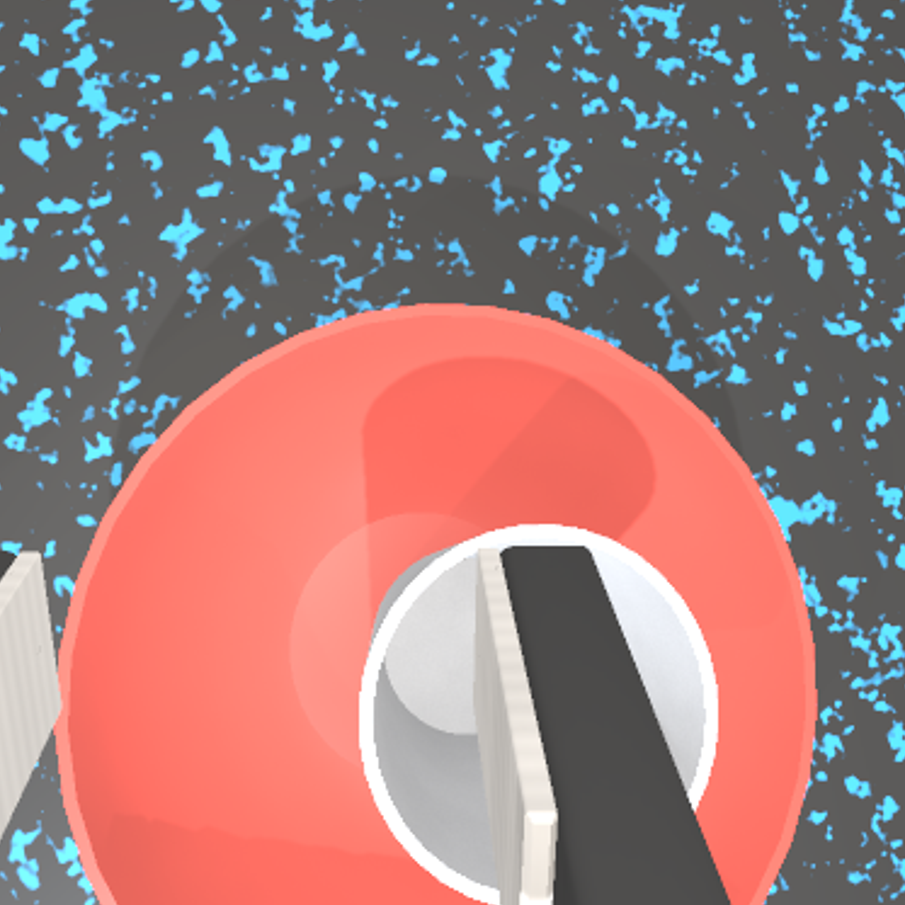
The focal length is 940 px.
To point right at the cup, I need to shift 2.8 cm to the right and 12.7 cm down.
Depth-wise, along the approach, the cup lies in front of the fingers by 14.7 cm.
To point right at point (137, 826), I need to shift 4.9 cm to the left and 13.1 cm down.
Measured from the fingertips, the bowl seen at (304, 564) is 18.9 cm away.
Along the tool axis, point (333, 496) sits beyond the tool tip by 17.2 cm.
